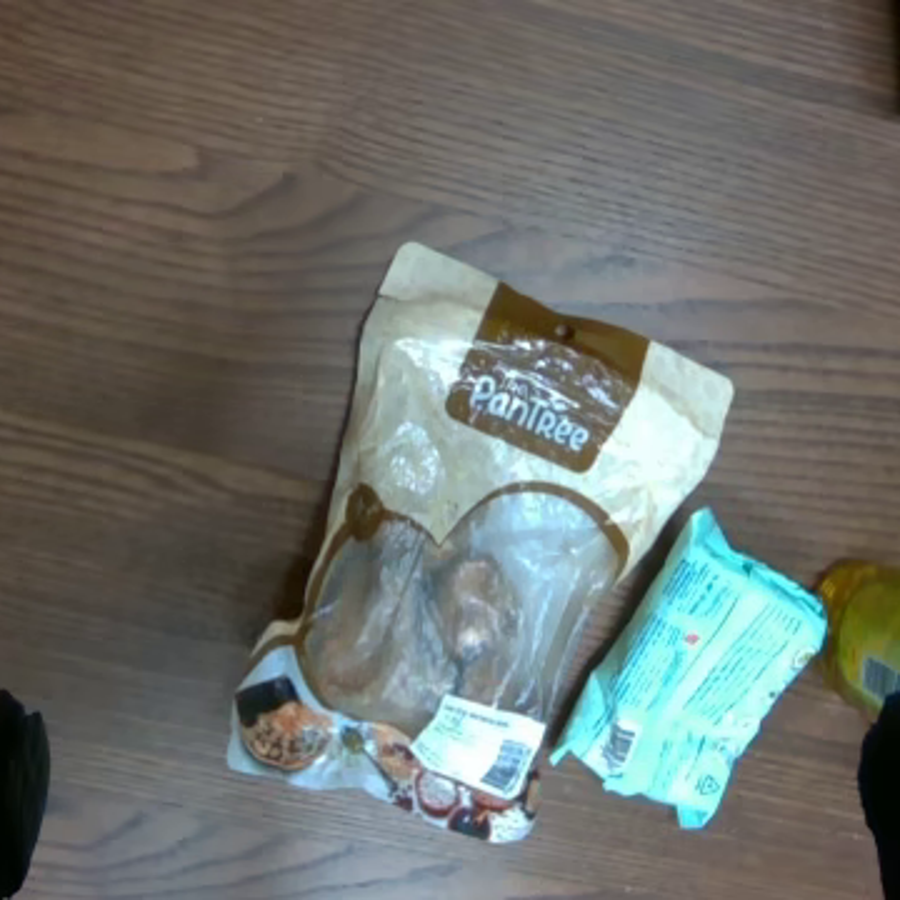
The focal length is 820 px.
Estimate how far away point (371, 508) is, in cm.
32.2
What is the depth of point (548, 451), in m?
0.339
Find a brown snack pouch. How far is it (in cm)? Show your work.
Pixel: (536, 423)
Edge pixels: (372, 793), (569, 317)
Size in pixels = sqrt((569 - 372)^2 + (793 - 317)^2) = 515 px
Physical size: about 21.3 cm
Distance = focal length * physical size / size in pixels = 820 * 21.3 / 515 = 33.9 cm
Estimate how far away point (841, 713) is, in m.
0.377
